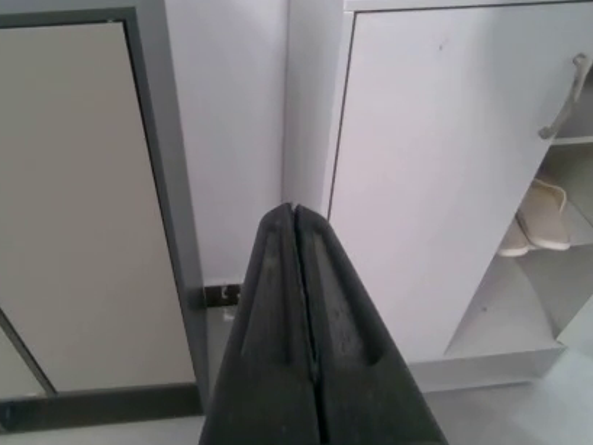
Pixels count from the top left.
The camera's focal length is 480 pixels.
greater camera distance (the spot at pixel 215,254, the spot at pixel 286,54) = the spot at pixel 215,254
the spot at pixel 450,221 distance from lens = 611 mm
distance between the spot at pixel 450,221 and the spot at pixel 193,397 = 548 mm
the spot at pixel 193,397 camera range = 849 mm
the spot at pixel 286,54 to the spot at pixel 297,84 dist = 109 mm
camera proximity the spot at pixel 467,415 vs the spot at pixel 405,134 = the spot at pixel 405,134
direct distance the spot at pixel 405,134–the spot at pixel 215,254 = 593 mm
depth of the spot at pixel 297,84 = 624 mm
